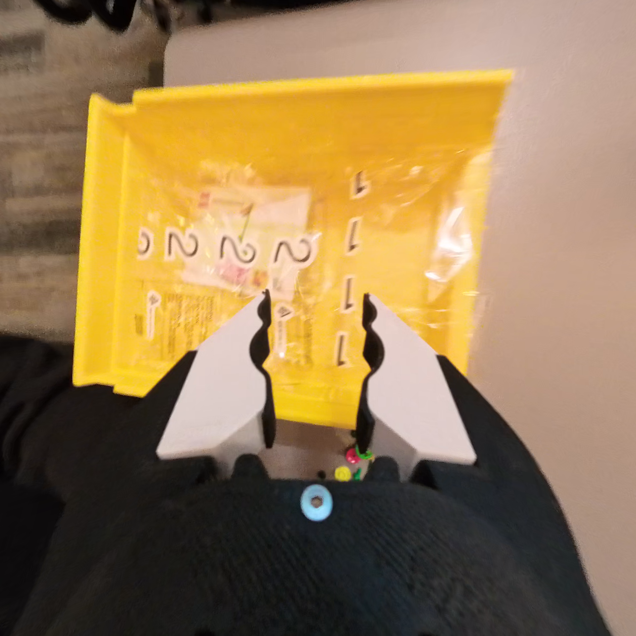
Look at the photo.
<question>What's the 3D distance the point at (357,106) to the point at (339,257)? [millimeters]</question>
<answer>About 123 mm, straight-line.</answer>
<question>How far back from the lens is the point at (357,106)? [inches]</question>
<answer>7.4 in.</answer>
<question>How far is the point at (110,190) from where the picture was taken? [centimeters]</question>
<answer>Maybe 22.5 cm.</answer>
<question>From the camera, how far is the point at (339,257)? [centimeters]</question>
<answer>The depth is 27.5 cm.</answer>
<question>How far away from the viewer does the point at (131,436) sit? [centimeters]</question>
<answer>Looks like 6.5 cm.</answer>
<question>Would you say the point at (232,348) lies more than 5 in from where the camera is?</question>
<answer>no</answer>
